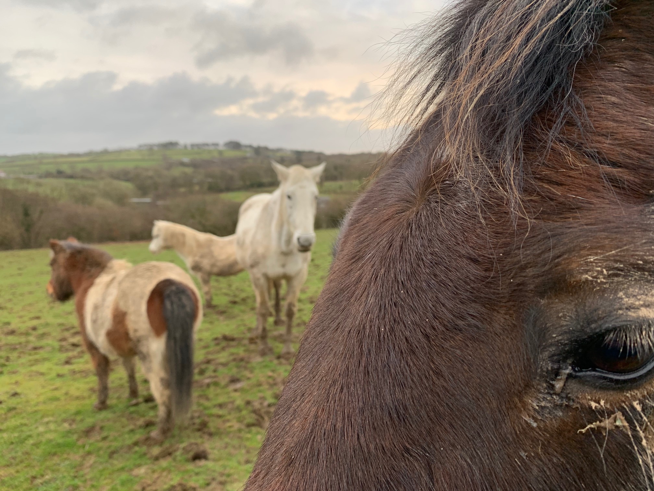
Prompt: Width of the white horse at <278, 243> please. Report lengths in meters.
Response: approximately 0.59m

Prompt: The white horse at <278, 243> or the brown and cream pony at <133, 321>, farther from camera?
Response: the white horse

